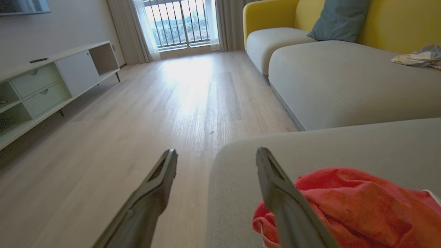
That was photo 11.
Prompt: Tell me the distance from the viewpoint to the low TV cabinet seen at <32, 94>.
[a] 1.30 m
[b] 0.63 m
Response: a

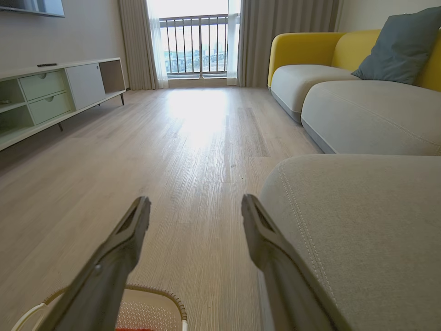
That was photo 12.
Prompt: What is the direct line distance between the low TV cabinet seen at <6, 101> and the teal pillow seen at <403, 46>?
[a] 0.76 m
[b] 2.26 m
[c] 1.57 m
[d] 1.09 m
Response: b

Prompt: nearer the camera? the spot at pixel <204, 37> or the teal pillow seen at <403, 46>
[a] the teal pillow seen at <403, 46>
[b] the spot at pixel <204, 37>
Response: a

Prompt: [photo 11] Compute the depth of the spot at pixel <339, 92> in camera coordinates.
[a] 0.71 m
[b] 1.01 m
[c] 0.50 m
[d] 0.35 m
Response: a

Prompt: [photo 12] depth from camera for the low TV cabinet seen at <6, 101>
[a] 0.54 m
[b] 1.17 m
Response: b

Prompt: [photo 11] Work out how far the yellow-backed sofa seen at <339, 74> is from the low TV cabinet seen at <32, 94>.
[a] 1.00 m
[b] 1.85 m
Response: b

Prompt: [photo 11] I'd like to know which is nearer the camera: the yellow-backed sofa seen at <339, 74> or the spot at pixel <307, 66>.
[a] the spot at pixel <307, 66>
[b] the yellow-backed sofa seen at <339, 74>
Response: b

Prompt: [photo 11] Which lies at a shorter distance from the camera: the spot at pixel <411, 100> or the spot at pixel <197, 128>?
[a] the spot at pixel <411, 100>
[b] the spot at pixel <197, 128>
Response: a

